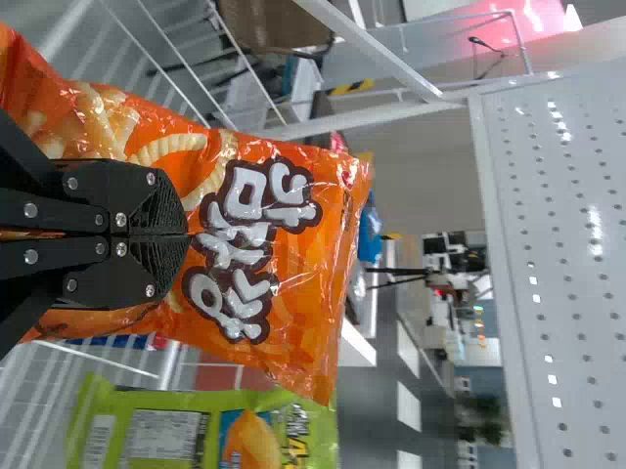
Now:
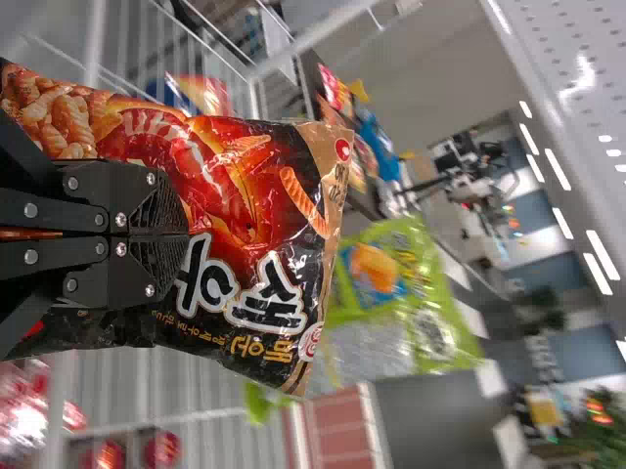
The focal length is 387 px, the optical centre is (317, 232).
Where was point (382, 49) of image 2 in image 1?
[400, 132]
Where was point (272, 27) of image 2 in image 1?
[304, 75]
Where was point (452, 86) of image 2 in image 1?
[454, 187]
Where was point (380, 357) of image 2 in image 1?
out of view
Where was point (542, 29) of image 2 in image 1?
[527, 236]
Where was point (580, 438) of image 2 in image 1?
out of view
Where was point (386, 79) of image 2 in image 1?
[395, 160]
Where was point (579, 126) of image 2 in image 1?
[532, 372]
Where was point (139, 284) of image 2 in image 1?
on the gripper
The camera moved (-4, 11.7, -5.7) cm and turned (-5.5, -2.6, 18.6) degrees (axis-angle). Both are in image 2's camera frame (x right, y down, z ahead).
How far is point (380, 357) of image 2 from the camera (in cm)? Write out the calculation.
In image 1: out of view, so can't triangulate
Estimated depth: about 34.7 cm
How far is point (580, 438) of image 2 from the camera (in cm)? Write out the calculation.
In image 1: out of view, so can't triangulate
Estimated depth: about 577.5 cm
